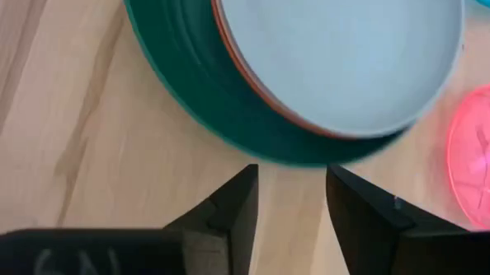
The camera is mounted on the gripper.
Seen from the gripper's frame, the fingertips reach the dark green plate at (167, 2) by moving 7.0 centimeters to the left, 7.1 centimeters up and 8.4 centimeters forward.
